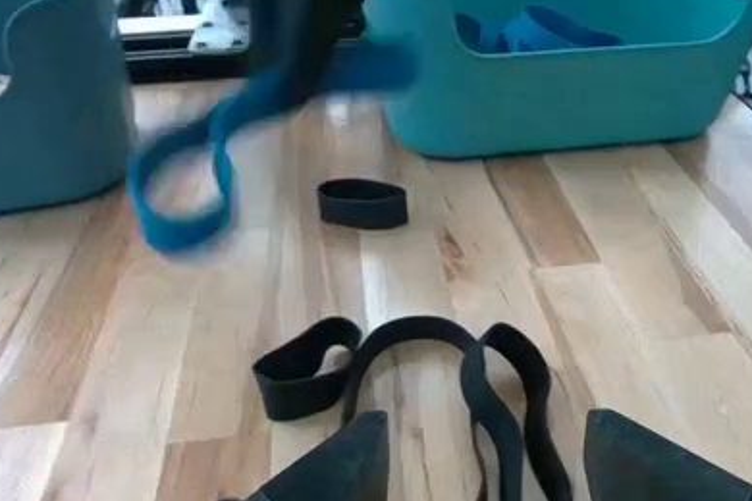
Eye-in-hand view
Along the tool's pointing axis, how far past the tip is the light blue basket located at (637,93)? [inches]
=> Roughly 13.0 inches.
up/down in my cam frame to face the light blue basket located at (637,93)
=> Move up in the image.
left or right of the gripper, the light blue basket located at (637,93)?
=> The answer is right.
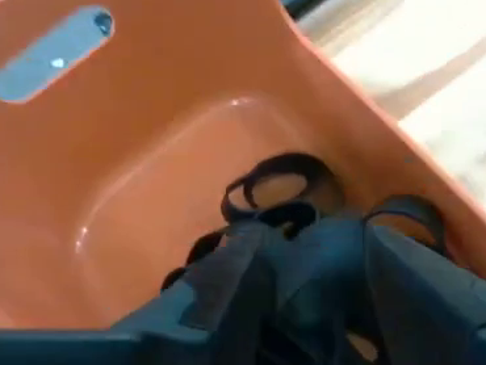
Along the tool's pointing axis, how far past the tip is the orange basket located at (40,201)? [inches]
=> Roughly 4.0 inches.
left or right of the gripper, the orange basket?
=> The answer is left.
